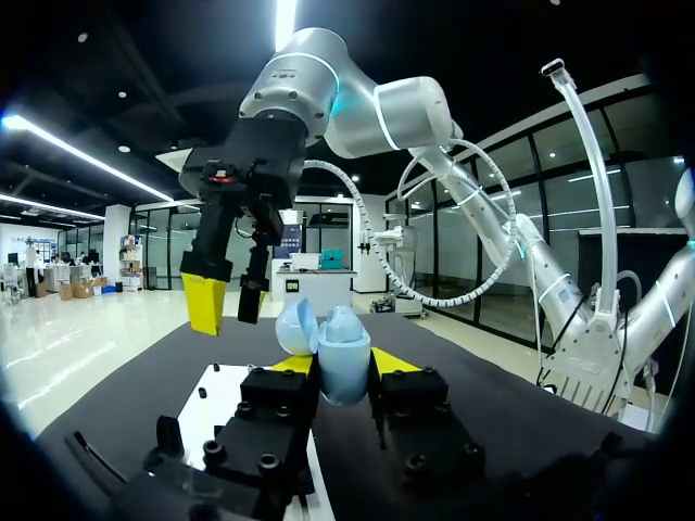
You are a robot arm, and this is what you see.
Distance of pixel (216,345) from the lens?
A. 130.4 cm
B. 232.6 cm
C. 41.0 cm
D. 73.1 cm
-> C
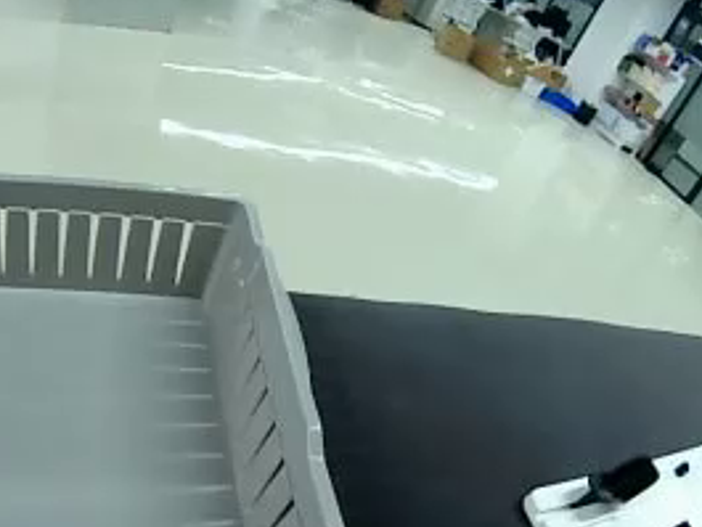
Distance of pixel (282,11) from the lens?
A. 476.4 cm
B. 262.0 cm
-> A
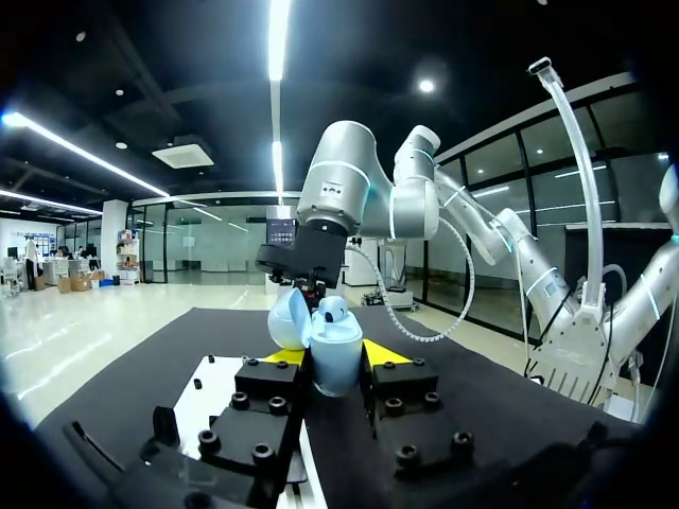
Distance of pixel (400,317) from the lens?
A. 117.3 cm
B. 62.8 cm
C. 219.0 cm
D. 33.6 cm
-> B
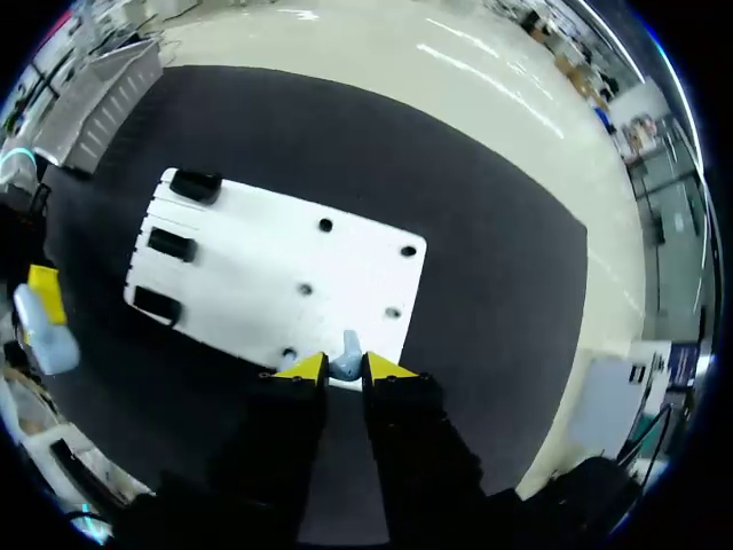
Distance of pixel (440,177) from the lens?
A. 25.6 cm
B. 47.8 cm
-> A
